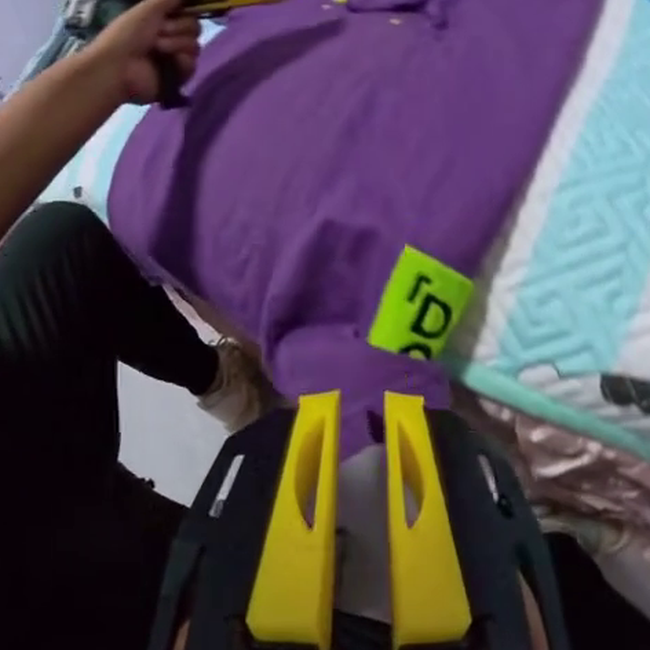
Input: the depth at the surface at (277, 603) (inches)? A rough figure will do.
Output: 2
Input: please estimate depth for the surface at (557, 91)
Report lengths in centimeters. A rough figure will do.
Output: 23
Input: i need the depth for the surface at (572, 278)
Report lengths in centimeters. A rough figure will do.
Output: 21
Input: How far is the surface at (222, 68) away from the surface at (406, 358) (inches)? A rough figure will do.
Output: 16
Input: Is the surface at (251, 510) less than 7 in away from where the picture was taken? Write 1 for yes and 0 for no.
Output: 1
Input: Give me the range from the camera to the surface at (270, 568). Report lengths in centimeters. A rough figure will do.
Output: 6
